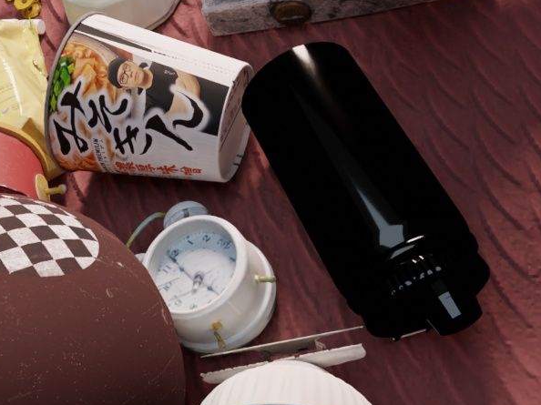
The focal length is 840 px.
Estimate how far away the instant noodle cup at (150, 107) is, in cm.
61.1
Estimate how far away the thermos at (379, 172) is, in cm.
52.6
